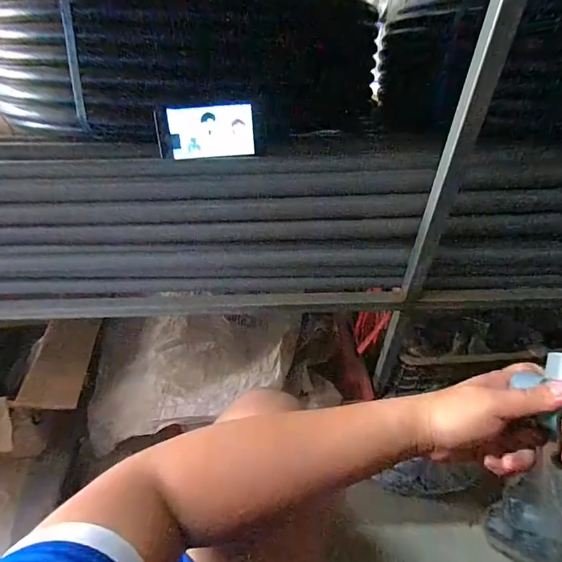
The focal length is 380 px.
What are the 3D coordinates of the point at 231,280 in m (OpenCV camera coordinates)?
(-0.112, -0.002, 0.865)

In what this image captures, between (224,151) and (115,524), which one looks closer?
(115,524)

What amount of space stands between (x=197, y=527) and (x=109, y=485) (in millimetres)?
78

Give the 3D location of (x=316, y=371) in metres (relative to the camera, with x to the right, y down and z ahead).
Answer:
(0.081, 0.207, 0.870)

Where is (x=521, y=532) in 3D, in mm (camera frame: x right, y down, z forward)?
(445, 465, 703)

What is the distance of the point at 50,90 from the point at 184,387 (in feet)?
2.23

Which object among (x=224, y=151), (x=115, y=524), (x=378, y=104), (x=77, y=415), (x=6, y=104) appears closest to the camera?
(x=115, y=524)

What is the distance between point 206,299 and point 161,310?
0.323 feet

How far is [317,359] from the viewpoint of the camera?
0.90 m

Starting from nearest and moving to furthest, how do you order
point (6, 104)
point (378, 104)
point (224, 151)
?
1. point (224, 151)
2. point (6, 104)
3. point (378, 104)

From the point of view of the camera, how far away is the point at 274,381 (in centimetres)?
77.6

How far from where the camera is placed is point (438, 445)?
33.2cm

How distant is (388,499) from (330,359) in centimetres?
34.5

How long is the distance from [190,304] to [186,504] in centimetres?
57.3

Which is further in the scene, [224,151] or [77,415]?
[77,415]

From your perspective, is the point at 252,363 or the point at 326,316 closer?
the point at 252,363

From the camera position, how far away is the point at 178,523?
0.30 metres

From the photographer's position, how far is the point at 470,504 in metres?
0.79

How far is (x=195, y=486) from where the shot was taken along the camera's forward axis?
31.1cm

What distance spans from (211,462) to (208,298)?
1.847 feet

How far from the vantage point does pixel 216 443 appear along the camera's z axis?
32.4 cm

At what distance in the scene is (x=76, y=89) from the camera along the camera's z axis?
0.58m

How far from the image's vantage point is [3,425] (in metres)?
0.75
